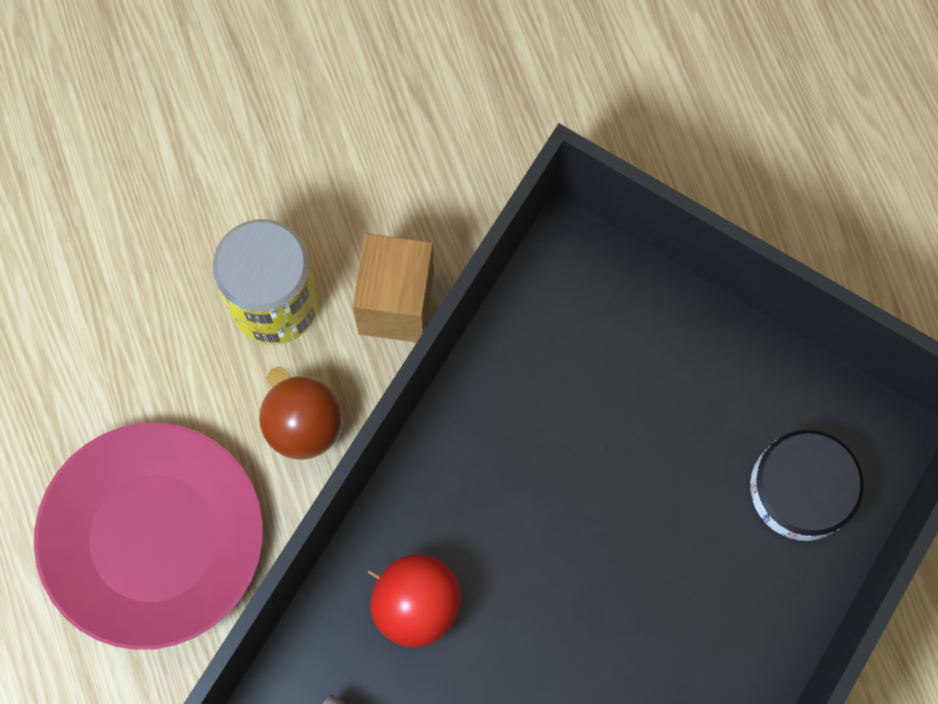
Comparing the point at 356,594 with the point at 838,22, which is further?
the point at 838,22

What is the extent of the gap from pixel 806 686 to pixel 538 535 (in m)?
0.240

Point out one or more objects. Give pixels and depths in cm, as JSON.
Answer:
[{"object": "ball", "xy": [301, 418], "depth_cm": 125.7}, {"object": "block", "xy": [393, 287], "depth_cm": 126.4}]

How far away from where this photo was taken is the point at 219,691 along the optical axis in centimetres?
119.8

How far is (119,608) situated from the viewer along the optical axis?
50.22 inches

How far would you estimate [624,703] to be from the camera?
1268 millimetres

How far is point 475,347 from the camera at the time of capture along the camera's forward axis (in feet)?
4.388

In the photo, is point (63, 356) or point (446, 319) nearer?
point (446, 319)

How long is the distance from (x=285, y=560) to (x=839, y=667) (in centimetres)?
41.2

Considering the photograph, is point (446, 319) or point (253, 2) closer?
point (446, 319)

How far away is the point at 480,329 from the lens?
52.81 inches

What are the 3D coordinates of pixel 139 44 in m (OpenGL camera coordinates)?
(-0.285, 0.266, -1.403)

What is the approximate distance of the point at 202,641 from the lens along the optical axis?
50.34 inches

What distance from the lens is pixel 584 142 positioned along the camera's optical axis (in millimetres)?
1258

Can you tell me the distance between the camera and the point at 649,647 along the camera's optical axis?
4.196 ft

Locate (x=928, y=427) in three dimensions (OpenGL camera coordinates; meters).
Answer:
(0.376, -0.062, -1.326)

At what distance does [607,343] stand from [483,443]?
13.3 cm

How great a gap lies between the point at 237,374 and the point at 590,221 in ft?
1.054
